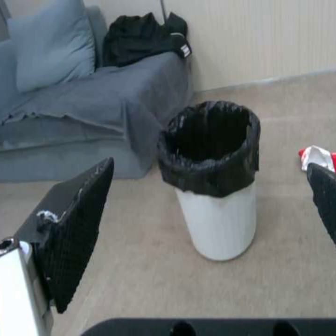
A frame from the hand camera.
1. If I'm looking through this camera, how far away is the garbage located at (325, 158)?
Approximately 0.682 meters.
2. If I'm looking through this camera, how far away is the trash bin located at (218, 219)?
Approximately 0.539 meters.
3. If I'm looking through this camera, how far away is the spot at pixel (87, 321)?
Approximately 0.619 meters.
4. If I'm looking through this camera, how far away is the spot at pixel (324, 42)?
Approximately 1.179 meters.
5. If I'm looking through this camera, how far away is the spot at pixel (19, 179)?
Approximately 1.423 meters.
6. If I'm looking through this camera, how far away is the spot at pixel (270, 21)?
Approximately 1.239 meters.
